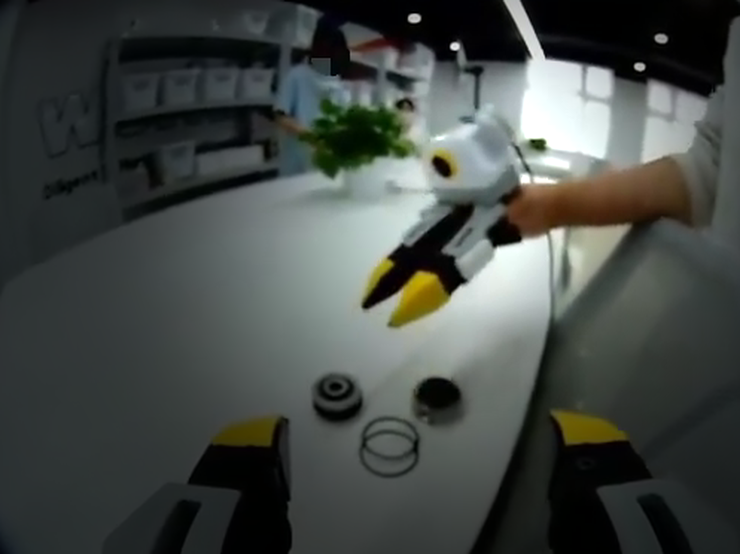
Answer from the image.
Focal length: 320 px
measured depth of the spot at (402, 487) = 18.5 centimetres
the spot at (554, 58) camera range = 326.5 centimetres
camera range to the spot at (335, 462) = 20.5 centimetres
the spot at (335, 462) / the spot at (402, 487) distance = 5.3 centimetres
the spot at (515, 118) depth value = 388.5 centimetres
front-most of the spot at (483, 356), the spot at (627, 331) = the spot at (627, 331)
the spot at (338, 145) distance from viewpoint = 85.9 centimetres
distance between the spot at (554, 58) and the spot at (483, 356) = 513.6 centimetres
